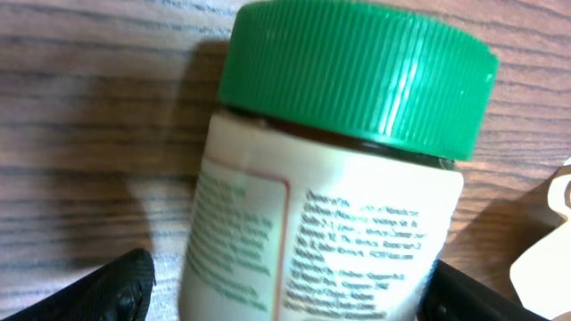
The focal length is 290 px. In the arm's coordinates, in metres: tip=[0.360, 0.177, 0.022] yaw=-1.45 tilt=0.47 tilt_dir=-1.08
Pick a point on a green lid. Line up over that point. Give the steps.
Green lid: pixel (351, 68)
Going straight down, the gripper lands at: (255, 230)
Gap right in the picture ≈ 0.001 m
Gap up in the picture ≈ 0.061 m
Picture right, in the arm's axes = (cos(yaw), sin(yaw)) = (cos(-1.45), sin(-1.45)) = (0.121, -0.993)
Picture up, in the arm's axes = (-sin(yaw), cos(yaw)) = (0.993, 0.121)
Move = gap right * picture right + gap up * picture up = 0.001 * (0.121, -0.993) + 0.061 * (0.993, 0.121) = (0.061, 0.006) m
Goal = tip + move = (0.360, 0.177) + (0.061, 0.006) = (0.421, 0.183) m
Distance to move = sqrt(0.061^2 + 0.006^2) = 0.061 m
Lined up before the move (within 0.02 m)? 0.061 >= 0.02, so no
